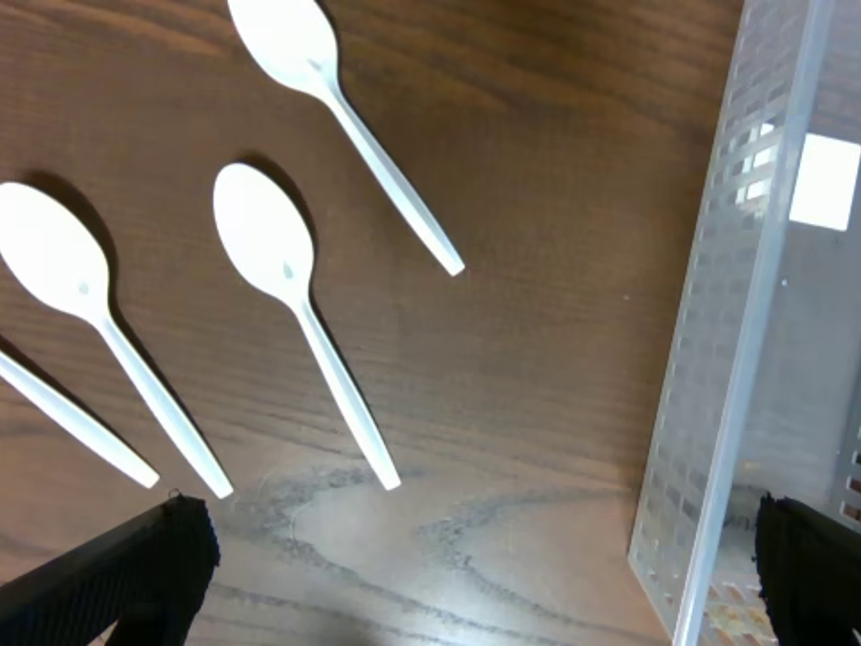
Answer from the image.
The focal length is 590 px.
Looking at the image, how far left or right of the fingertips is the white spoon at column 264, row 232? 98 millimetres to the left.
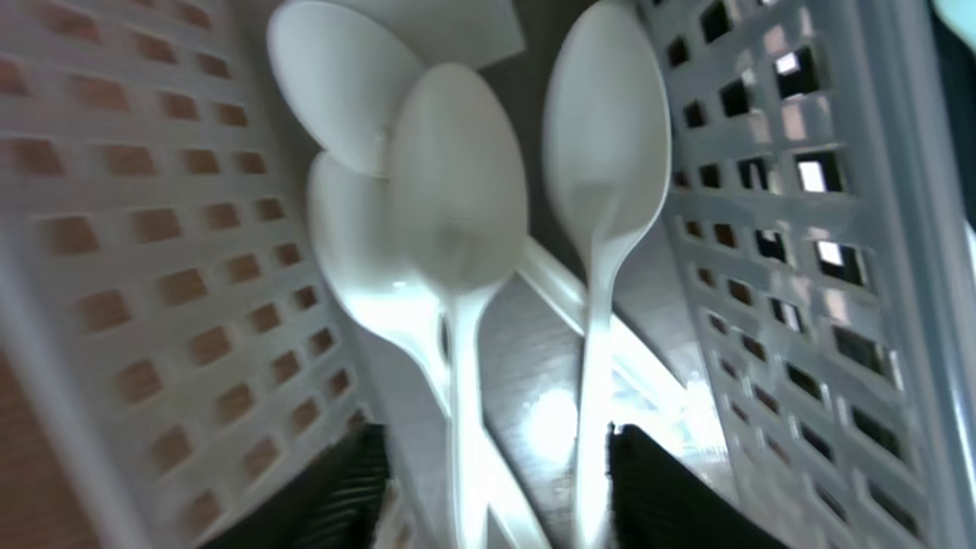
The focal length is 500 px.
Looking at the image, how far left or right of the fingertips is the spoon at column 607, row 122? 31 millimetres to the right.
